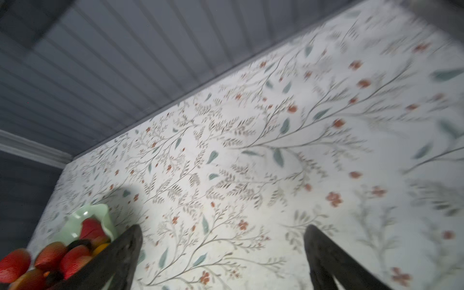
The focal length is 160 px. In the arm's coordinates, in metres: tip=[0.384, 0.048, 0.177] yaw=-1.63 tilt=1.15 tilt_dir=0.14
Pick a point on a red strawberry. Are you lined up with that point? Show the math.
Red strawberry: at (52, 254)
Going straight down, the gripper lands at: (274, 254)
Gap right in the picture ≈ -0.361 m
Gap up in the picture ≈ 0.009 m
Picture right, in the arm's axes = (cos(yaw), sin(yaw)) = (cos(-1.63), sin(-1.63)) = (-0.059, -0.998)
Picture up, in the arm's axes = (-sin(yaw), cos(yaw)) = (0.998, -0.059)
Move = gap right · picture right + gap up · picture up = -0.361 · (-0.059, -0.998) + 0.009 · (0.998, -0.059) = (0.030, 0.360) m
Goal = tip + move = (0.384, 0.048) + (0.030, 0.360) = (0.414, 0.408) m
Distance to move = √(0.030² + 0.360²) = 0.361 m
Lined up (within 0.02 m)? 0.361 ≥ 0.02, so no
